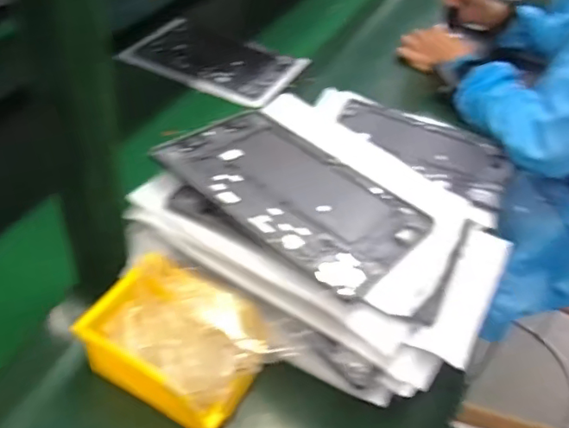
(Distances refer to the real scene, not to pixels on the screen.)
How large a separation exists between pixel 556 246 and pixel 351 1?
2.353 feet

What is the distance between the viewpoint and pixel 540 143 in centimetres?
78.3

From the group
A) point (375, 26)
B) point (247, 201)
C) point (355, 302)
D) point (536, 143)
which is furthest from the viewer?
point (375, 26)

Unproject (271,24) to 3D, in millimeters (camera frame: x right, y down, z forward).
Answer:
(-30, -431, 1225)

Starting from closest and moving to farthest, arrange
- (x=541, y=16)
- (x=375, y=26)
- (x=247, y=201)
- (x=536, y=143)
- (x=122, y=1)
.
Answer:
(x=247, y=201), (x=536, y=143), (x=541, y=16), (x=375, y=26), (x=122, y=1)

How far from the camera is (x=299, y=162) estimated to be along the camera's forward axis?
58.9 cm

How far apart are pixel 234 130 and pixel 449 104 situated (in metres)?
0.465

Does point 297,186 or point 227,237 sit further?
point 297,186

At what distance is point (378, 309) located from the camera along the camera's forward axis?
45.8cm

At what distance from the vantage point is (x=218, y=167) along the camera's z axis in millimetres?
556

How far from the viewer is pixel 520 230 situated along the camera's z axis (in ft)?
2.973

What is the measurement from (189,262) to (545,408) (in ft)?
4.315

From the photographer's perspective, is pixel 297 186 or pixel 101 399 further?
pixel 297 186

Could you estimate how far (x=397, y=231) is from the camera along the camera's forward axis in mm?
541

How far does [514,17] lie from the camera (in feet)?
3.484

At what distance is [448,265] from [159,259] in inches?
10.78

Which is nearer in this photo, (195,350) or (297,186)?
(195,350)

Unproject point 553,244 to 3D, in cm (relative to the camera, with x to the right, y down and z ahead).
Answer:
(43.2, 4.8, 89.5)

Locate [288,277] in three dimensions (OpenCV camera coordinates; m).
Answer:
(0.003, 0.055, 0.476)

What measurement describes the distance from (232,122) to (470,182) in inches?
13.87

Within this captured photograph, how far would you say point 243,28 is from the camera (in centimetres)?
102.7

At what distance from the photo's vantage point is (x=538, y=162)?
79.5cm

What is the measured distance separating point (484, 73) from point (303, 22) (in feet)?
1.520
